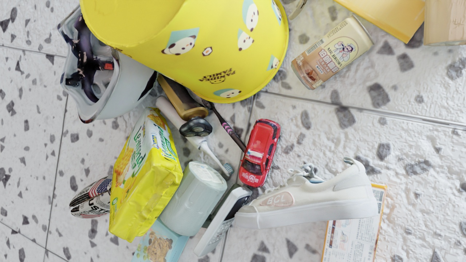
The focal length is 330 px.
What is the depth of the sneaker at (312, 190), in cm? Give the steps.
Edge pixels: (234, 217), (376, 202)
Physical size parallel to the image plane ≈ 22.1 cm
Size in pixels = √((376 - 234)² + (217 - 202)²) = 143 px
Depth = focal length × physical size / size in pixels = 330 × 22.1 / 143 = 51.0 cm
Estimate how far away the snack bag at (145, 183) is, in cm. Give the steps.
Edge pixels: (166, 121), (109, 231)
Physical size parallel to the image plane ≈ 22.9 cm
Size in pixels = √((166 - 109)² + (231 - 121)²) = 124 px
Depth = focal length × physical size / size in pixels = 330 × 22.9 / 124 = 60.9 cm
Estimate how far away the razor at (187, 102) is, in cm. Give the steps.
Edge pixels: (162, 75), (189, 137)
Physical size parallel to the image plane ≈ 13.0 cm
Size in pixels = √((189 - 162)² + (137 - 75)²) = 68 px
Depth = focal length × physical size / size in pixels = 330 × 13.0 / 68 = 63.1 cm
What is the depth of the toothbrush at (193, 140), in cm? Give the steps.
Edge pixels: (157, 98), (230, 175)
Physical size parallel to the image plane ≈ 20.6 cm
Size in pixels = √((230 - 157)² + (175 - 98)²) = 106 px
Depth = focal length × physical size / size in pixels = 330 × 20.6 / 106 = 64.1 cm
